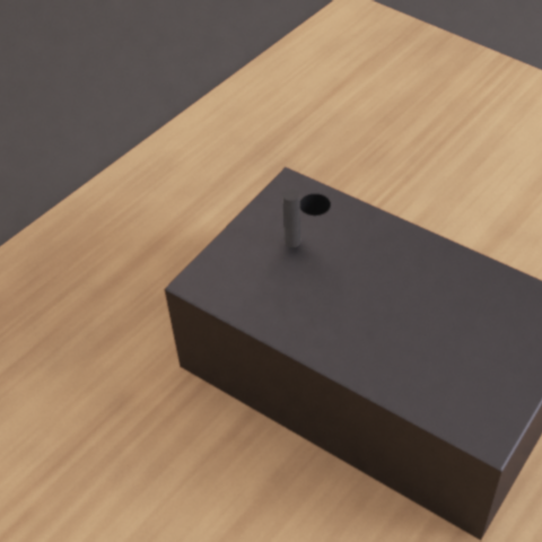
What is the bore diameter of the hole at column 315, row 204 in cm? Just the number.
1.2
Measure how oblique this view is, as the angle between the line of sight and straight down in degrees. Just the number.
41
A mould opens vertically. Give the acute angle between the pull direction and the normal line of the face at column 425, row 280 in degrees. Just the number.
0
